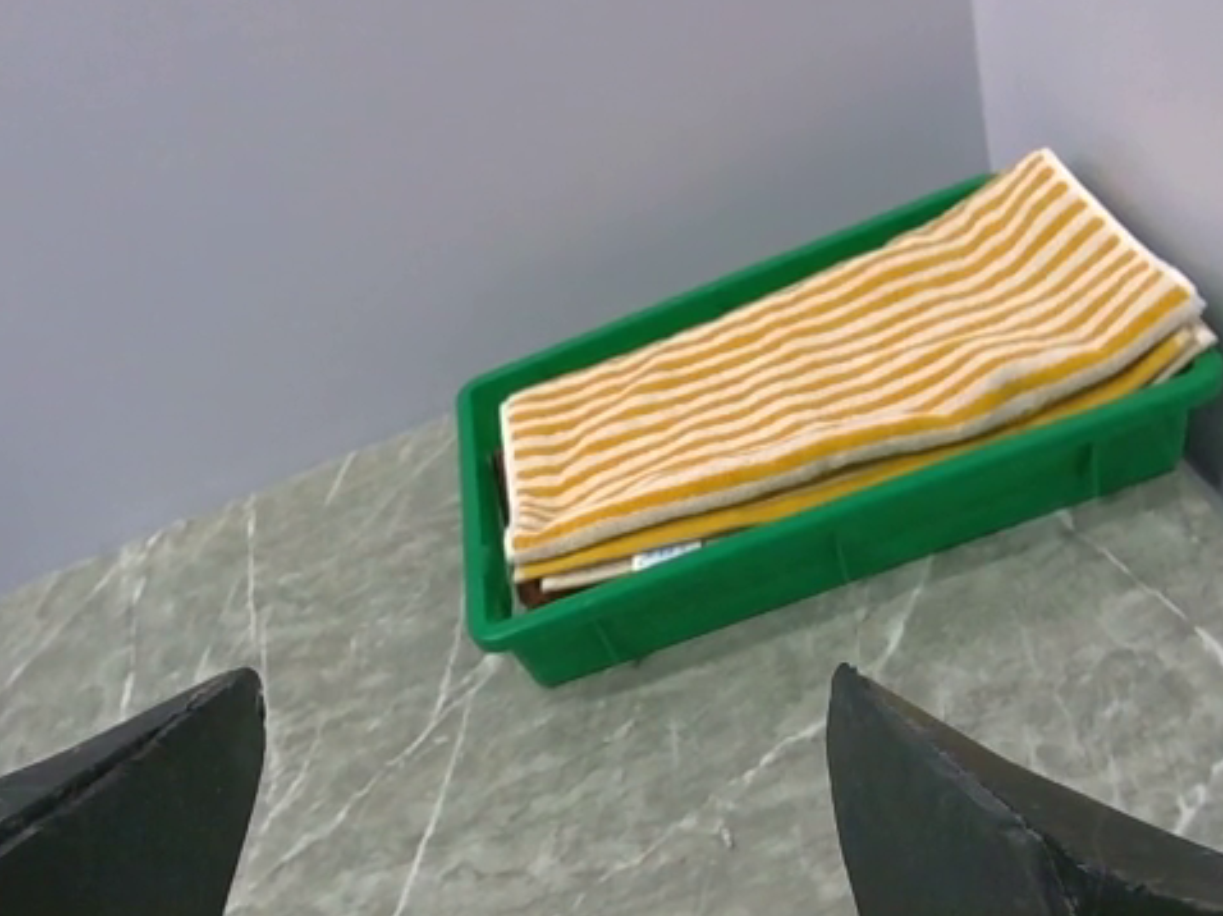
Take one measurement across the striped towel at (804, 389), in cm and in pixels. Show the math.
True span ≈ 34.2 cm
Opposite edges: (507, 527), (1132, 238)
Span in pixels = sqrt((1132 - 507)^2 + (527 - 238)^2) = 689 px
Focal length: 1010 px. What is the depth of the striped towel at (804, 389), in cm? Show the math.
Distance from the camera = focal length * true span / span in pixels = 1010 * 34.2 / 689 = 50.1 cm
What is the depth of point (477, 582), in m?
0.530
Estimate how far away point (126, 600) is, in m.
0.768
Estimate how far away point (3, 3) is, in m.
0.573
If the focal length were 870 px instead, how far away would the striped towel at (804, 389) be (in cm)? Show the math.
Distance from the camera = focal length * true span / span in pixels = 870 * 34.2 / 689 = 43.2 cm
